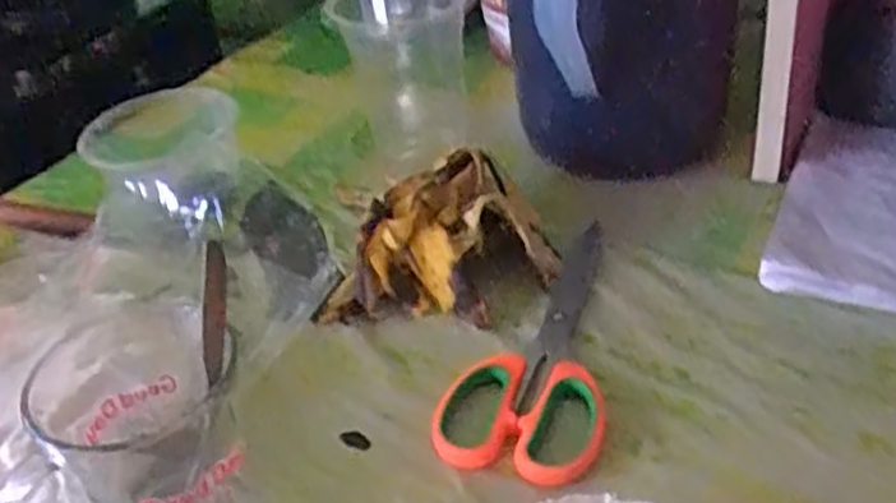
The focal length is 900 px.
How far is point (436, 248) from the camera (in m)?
0.498
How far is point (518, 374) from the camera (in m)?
0.465
